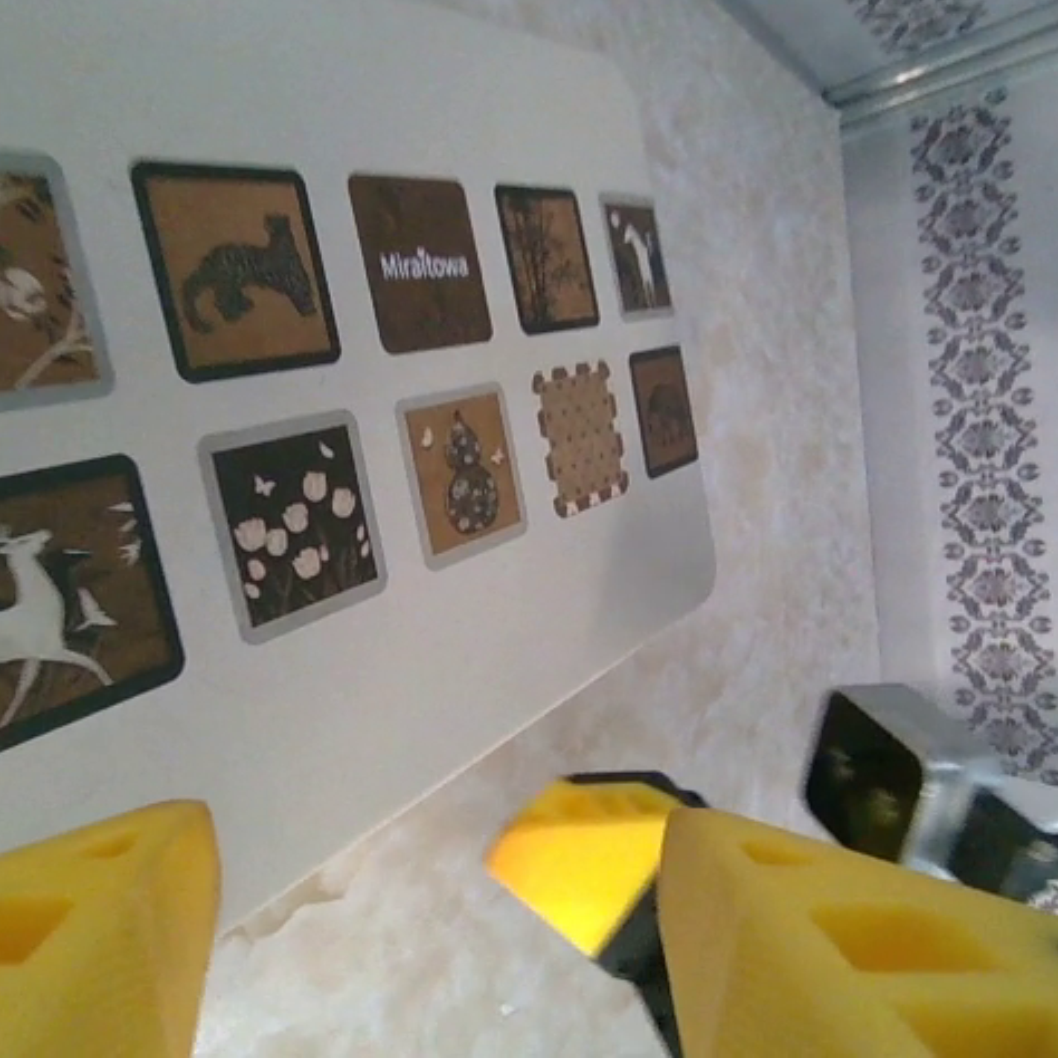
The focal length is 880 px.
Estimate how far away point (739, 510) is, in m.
0.520
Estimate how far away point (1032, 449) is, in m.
0.681
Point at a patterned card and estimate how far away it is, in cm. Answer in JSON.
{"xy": [32, 576], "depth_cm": 13.3}
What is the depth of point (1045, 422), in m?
0.675
